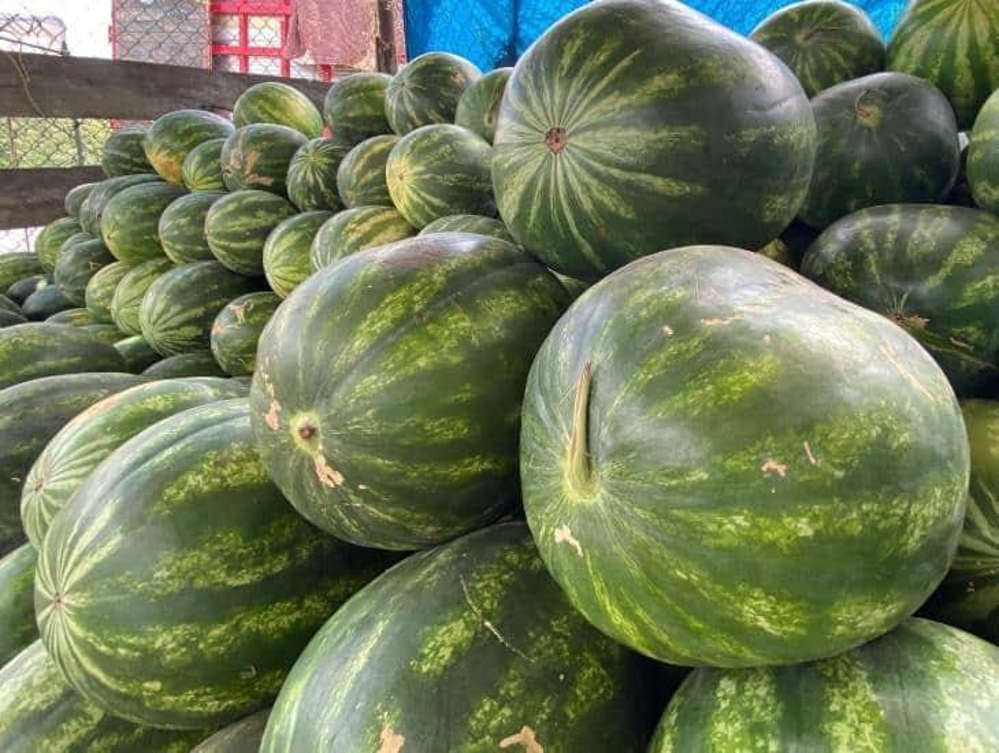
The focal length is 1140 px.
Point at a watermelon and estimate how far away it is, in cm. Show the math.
Pixel: (738, 464)
Endpoints: (528, 382), (951, 546)
Apparent size = √((951 − 528)² + (546 − 382)²) = 454 px
Real size ≈ 30.0 cm
Distance = focal length × real size ÷ apparent size = 1140 × 30.0 ÷ 454 = 75.3 cm
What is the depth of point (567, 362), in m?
0.824
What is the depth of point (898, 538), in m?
0.735
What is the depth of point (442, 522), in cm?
95.6
